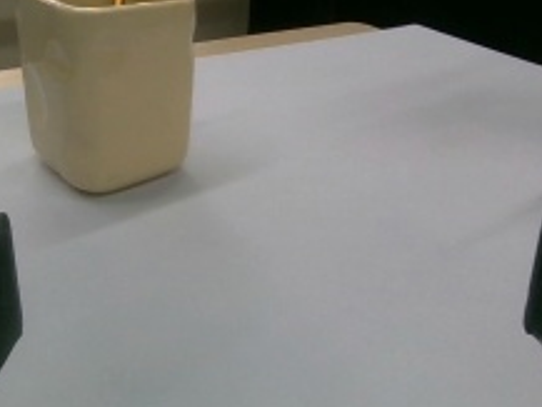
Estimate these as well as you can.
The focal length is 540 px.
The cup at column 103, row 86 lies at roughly 0.274 m from the camera.
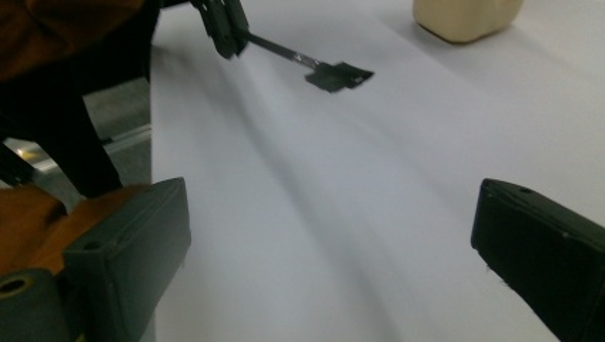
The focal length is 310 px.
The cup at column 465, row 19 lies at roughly 0.285 m from the camera.
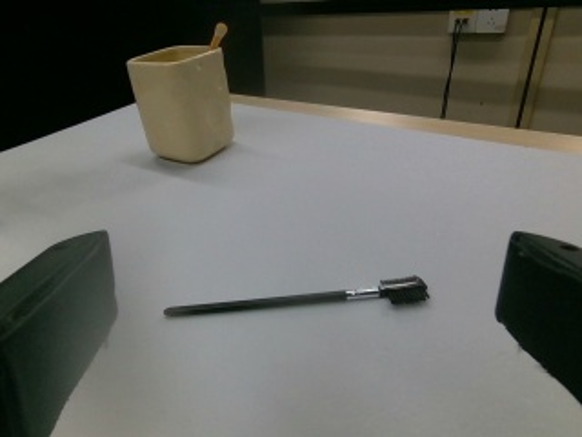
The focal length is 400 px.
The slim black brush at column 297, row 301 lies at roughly 0.246 m from the camera.
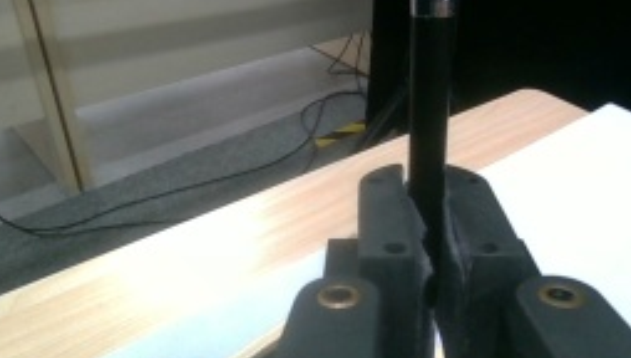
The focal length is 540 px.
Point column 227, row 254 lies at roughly 0.394 m from the camera.
